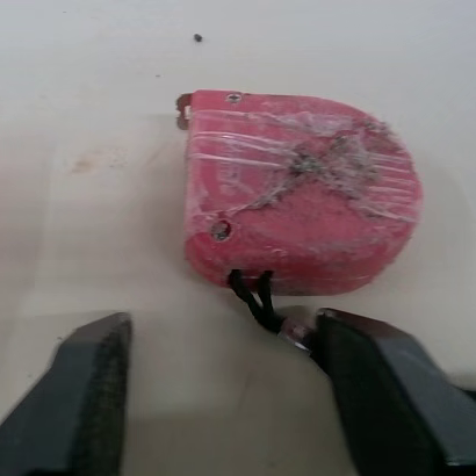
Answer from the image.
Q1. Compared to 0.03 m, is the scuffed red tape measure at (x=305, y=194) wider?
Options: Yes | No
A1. Yes

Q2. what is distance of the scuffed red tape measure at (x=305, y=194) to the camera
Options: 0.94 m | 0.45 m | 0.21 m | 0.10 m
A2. 0.10 m

